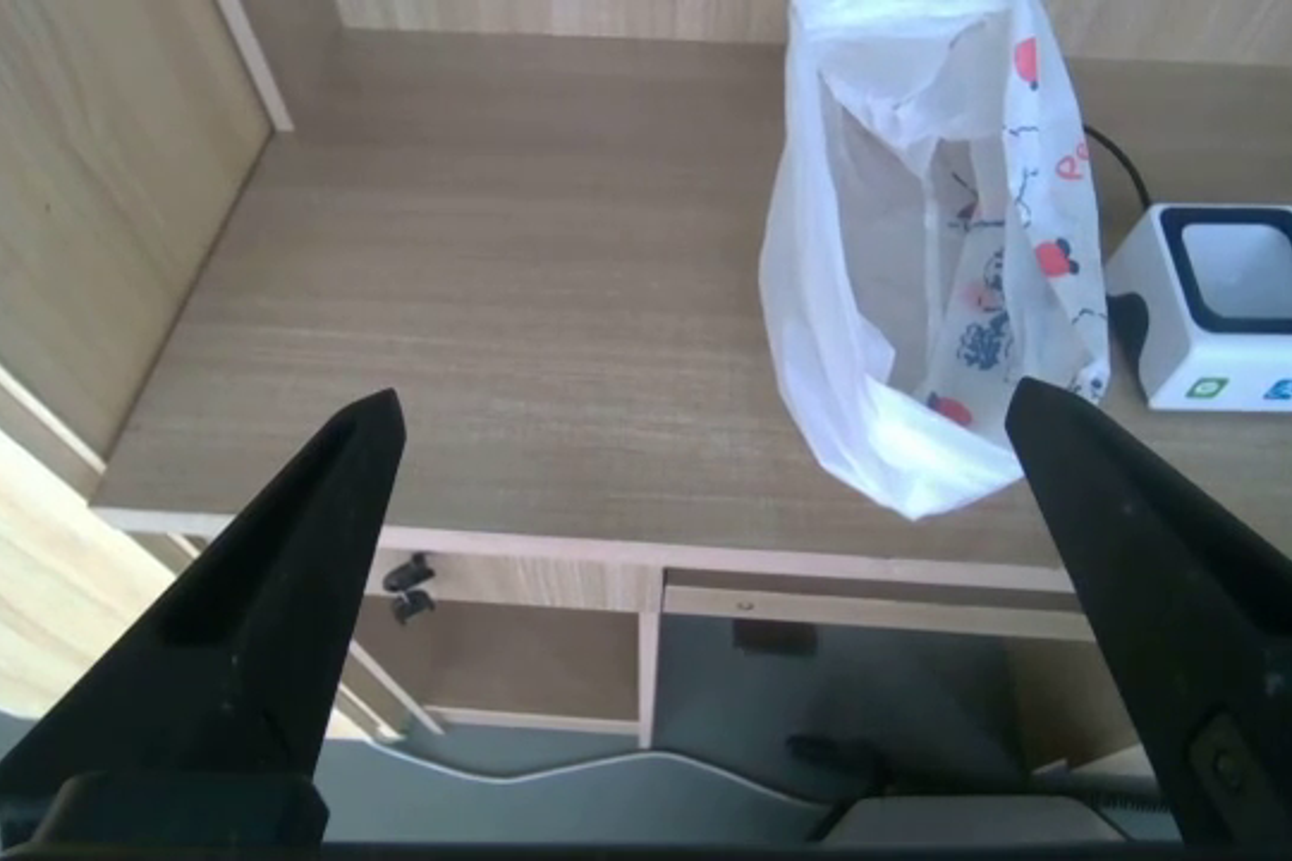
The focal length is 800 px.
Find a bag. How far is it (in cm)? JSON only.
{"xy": [929, 247], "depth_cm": 54.5}
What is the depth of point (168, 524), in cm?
44.6
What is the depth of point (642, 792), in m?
1.029
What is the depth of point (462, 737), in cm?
106.5
